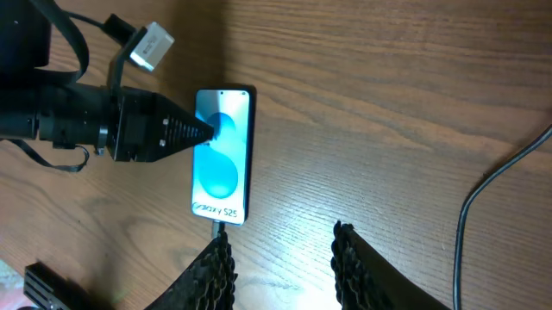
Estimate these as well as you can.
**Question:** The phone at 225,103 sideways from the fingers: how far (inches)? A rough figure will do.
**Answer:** Left 2 in

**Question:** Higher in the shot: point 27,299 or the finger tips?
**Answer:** The finger tips

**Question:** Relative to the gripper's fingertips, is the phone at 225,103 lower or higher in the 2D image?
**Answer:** Higher

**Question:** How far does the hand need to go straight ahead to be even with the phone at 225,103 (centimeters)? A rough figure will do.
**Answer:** 25 cm

